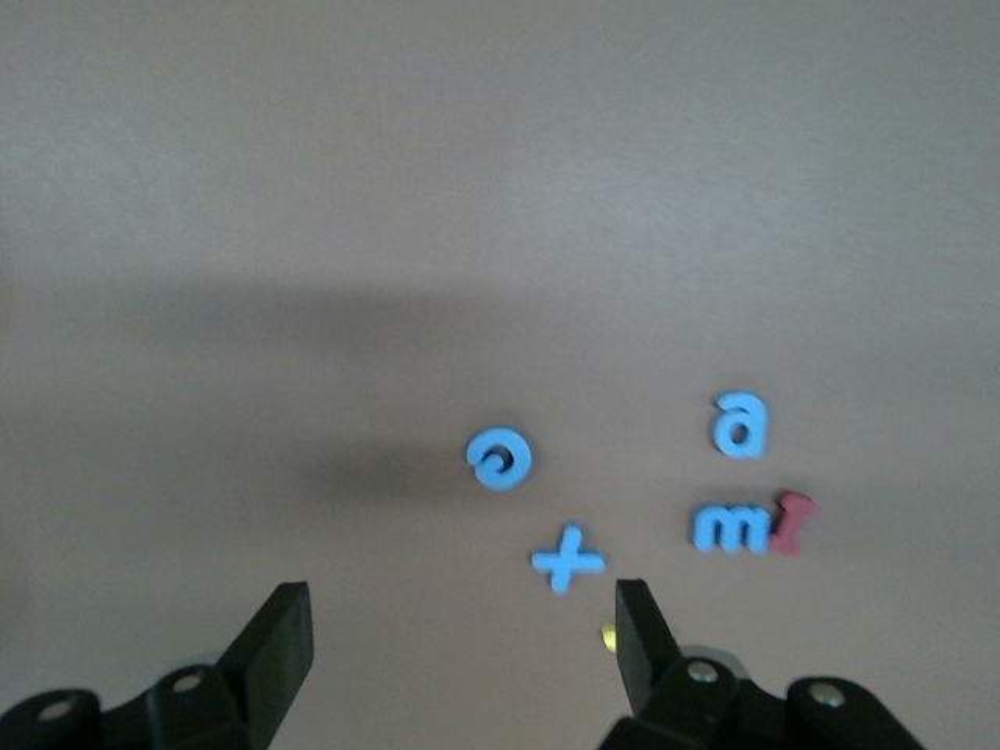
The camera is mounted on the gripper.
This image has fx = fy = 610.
[INFO] the blue letter @ (744, 410) z distance from camera (cm): 30
